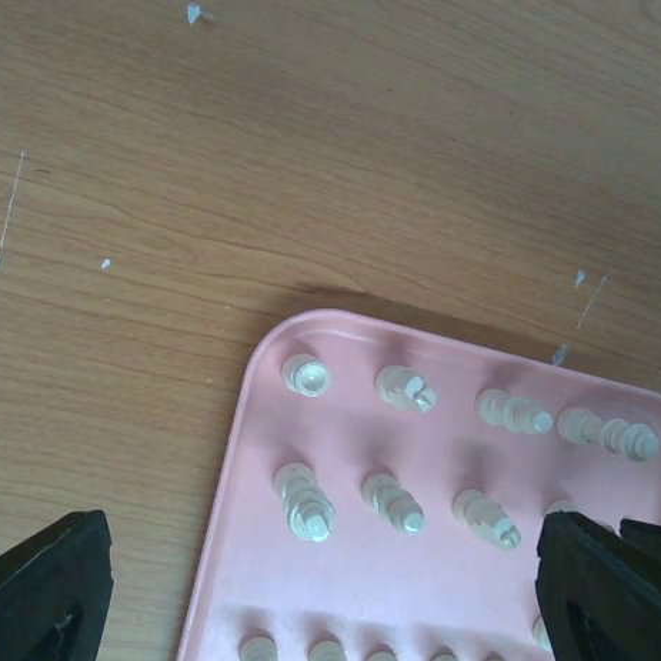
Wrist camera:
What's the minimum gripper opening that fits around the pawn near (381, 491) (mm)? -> Roughly 15 mm
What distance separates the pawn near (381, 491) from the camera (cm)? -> Roughly 23.0 cm
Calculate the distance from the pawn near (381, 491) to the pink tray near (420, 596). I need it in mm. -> Roughly 61 mm
